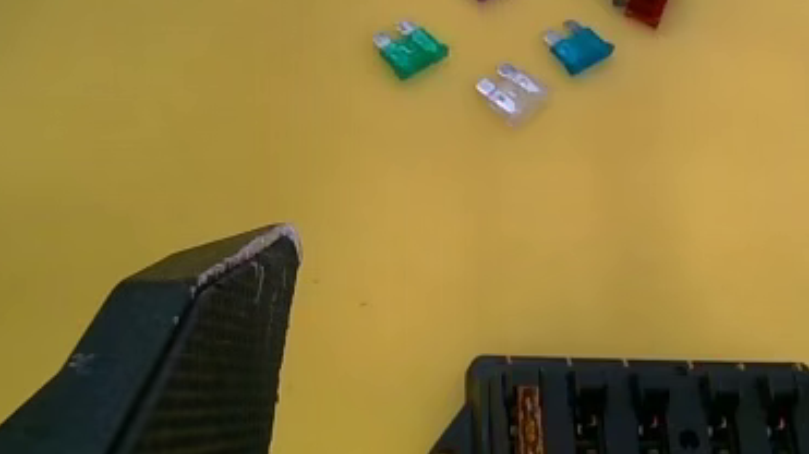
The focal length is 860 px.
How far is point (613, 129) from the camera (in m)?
0.261
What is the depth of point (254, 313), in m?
0.089
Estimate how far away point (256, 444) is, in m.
0.088
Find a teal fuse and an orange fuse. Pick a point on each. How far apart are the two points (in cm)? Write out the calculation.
Teal fuse: at (576, 46), depth: about 27.3 cm
Orange fuse: at (524, 431), depth: about 18.5 cm
Difference in the image plane: about 9.7 cm
Depth difference = 27.3 - 18.5 = 8.8 cm
Straight-line distance = sqrt(difference in the image plane^2 + depth difference^2) = sqrt(9.7^2 + 8.8^2) = 13.1 cm
